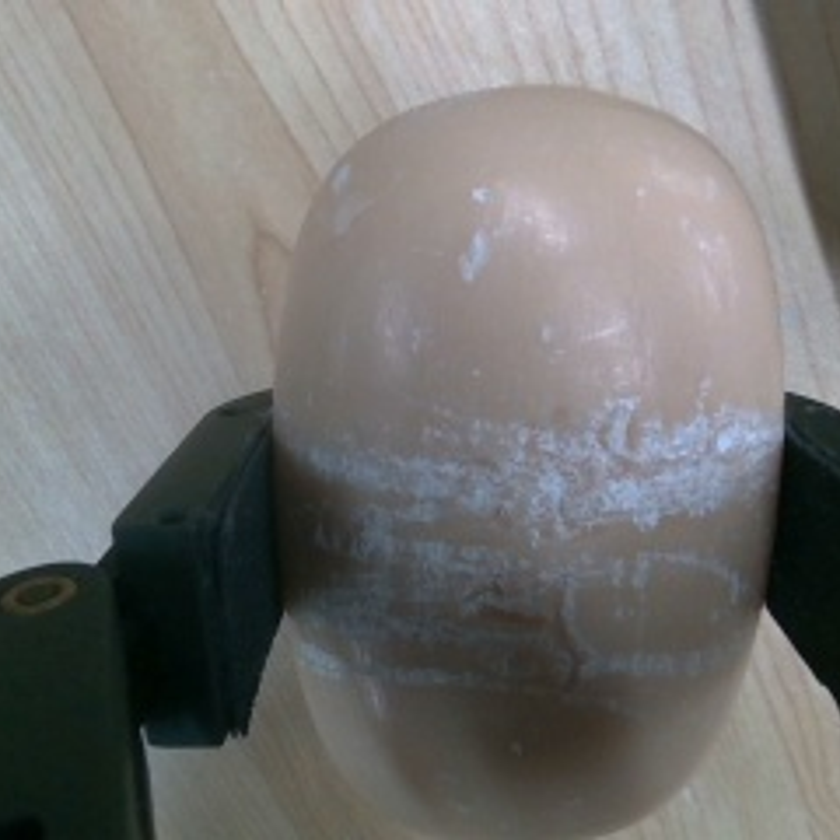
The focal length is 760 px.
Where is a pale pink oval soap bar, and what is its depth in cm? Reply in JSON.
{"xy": [530, 397], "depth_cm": 6.4}
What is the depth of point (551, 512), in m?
0.066
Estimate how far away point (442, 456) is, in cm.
6.5
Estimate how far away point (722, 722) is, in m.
0.080
